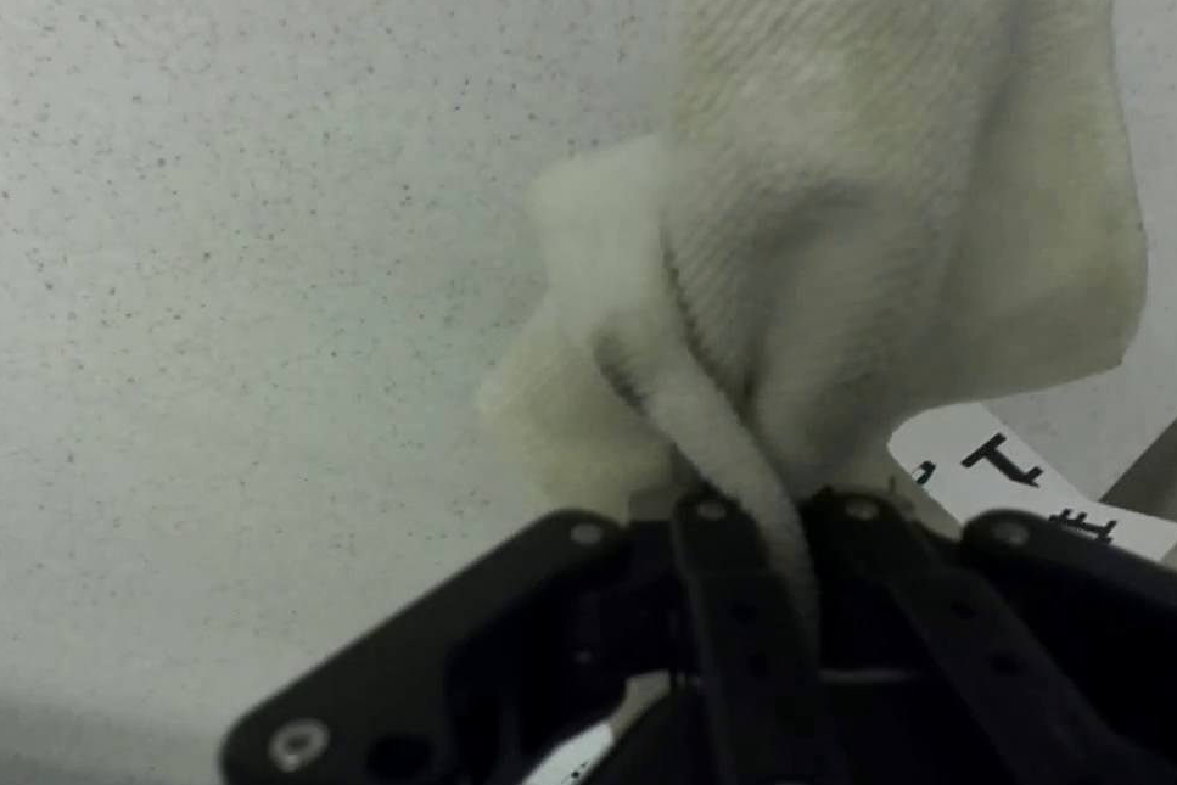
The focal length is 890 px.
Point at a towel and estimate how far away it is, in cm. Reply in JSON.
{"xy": [845, 256], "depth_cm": 13.6}
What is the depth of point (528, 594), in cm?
10.7
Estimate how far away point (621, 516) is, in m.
0.167
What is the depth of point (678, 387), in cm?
14.0
